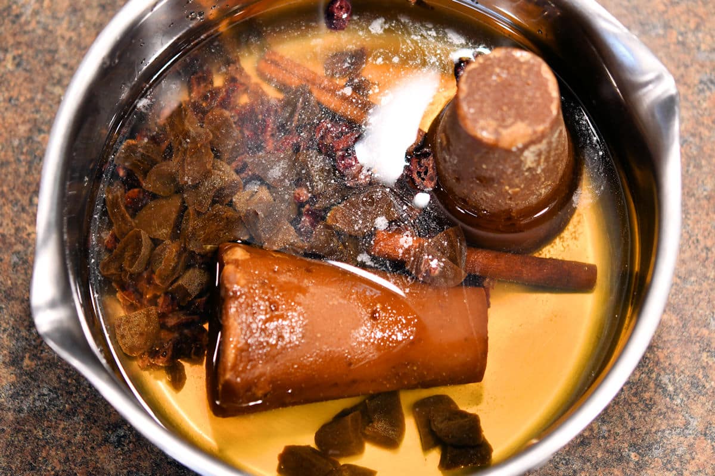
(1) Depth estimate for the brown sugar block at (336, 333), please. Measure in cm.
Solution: 30.8 cm
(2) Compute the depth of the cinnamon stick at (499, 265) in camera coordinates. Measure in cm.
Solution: 33.5 cm
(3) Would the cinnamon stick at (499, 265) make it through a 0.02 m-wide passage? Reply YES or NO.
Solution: YES
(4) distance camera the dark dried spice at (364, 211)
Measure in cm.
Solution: 33.0 cm
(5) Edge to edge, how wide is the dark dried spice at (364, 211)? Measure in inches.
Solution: 0.6 in
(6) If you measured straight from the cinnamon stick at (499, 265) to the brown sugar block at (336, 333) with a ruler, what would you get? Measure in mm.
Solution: 67 mm
